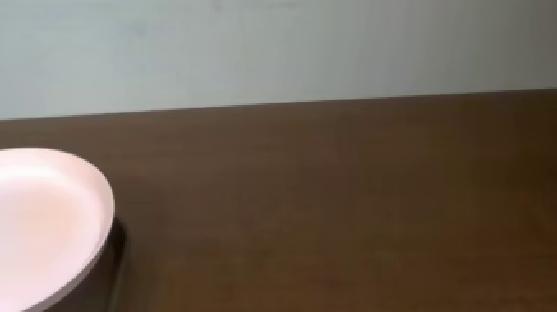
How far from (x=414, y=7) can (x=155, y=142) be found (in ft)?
1.03

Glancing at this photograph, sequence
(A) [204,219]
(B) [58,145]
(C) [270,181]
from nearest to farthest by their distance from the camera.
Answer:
(A) [204,219] → (C) [270,181] → (B) [58,145]

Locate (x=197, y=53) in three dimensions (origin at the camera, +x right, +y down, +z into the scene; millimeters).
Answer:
(-92, -115, 594)

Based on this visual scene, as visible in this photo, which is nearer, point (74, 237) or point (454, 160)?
point (74, 237)

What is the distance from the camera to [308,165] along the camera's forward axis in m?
0.51

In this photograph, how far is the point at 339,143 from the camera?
0.54 meters

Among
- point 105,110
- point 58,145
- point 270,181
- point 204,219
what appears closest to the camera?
point 204,219

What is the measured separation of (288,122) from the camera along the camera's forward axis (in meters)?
0.59

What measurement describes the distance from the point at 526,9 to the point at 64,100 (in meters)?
0.52

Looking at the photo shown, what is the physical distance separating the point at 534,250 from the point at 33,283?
0.35m

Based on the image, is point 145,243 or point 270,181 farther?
point 270,181

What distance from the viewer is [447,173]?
49.2cm

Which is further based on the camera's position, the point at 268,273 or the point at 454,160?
the point at 454,160

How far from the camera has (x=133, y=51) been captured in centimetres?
58.2

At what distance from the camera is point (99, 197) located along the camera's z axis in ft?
1.31

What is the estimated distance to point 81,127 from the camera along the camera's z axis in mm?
576

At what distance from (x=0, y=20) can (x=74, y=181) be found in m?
0.25

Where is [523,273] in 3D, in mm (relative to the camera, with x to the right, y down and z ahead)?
(159, 78, 377)

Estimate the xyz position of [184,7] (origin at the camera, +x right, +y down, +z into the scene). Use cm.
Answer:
(-10.2, -16.0, 56.8)

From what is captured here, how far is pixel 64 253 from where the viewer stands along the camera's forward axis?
36.6 cm

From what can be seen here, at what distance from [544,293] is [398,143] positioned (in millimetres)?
214

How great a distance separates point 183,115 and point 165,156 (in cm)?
9.7

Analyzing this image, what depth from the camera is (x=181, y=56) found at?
0.59 metres
